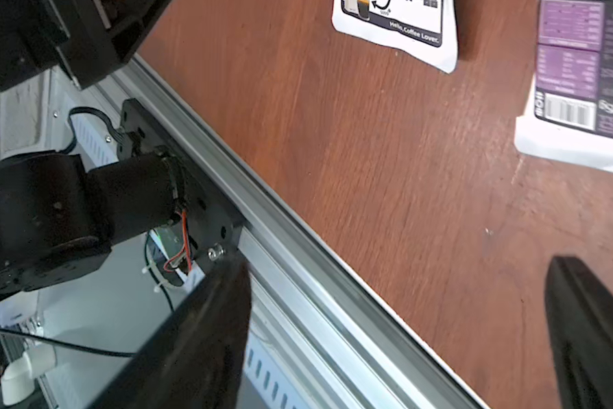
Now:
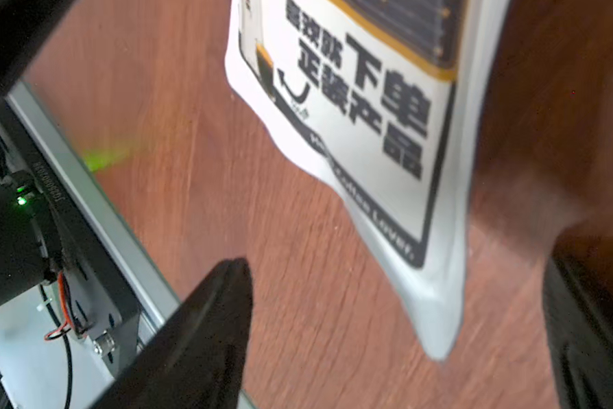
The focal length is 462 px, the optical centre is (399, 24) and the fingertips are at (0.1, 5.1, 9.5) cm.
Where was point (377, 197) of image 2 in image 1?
[422, 25]
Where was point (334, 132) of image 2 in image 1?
[403, 9]
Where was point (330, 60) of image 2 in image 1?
out of view
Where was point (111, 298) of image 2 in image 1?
[226, 213]
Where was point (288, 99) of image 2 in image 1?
[378, 11]
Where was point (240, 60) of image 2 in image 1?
[341, 13]
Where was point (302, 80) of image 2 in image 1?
out of view
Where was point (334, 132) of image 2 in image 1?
[403, 10]
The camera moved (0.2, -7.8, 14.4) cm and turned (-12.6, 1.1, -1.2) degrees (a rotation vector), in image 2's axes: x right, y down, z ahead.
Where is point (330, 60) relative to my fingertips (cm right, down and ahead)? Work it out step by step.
Same point in image 1: out of view, so can't triangulate
Depth ≈ 9.8 cm
Right of the camera = (x − centre x) × depth / focal length = (330 − 399) × 9.8 / 462 = -1.5 cm
Down from the camera = (y − centre y) × depth / focal length = (60 − 24) × 9.8 / 462 = 0.8 cm
Offset = (right, down, depth) − fingertips = (-1.5, 0.8, 9.8) − (0.1, 5.1, 9.5) = (-1.6, -4.3, 0.3) cm
Would closing now pinch that exact spot? no
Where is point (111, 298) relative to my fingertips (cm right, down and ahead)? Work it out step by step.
Same point in image 1: (226, 213)
Lens distortion: small
Without the rotation = (226, 213) rotated by (12.6, -1.1, 1.2) degrees = (224, 100)
Shift in y = 100 − 298 = -198 px
Pixels from centre = 100 − 24 = 76 px
Depth = (focal length × move down − pixels from centre × move ahead) / shift = (462 × (-7.8) − 76 × 14.4) / (-198) = (-3603.6 − 1094.4) / (-198) = -4698 / (-198) = 23.7 cm
Right of the camera ≈ -14.8 cm
Down from the camera ≈ 13.2 cm
Offset = (right, down, depth) − fingertips = (-14.8, 13.2, 23.7) − (0.1, 5.1, 9.5) = (-14.9, 8.1, 14.2) cm
Would closing now pinch that exact spot? no
